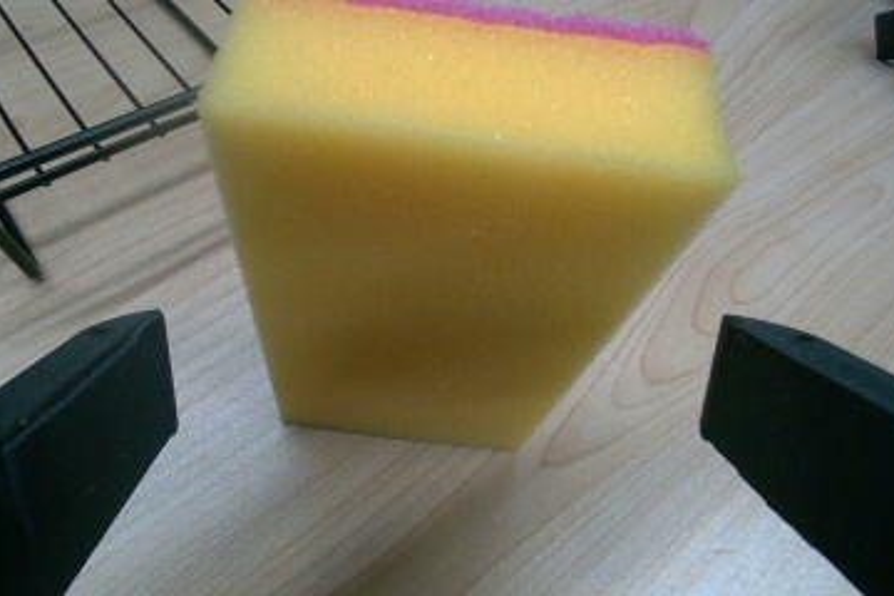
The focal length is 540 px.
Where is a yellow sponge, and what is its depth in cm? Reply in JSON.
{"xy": [465, 224], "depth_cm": 7.7}
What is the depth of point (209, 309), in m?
0.175
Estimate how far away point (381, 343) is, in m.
0.109
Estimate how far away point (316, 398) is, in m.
0.136
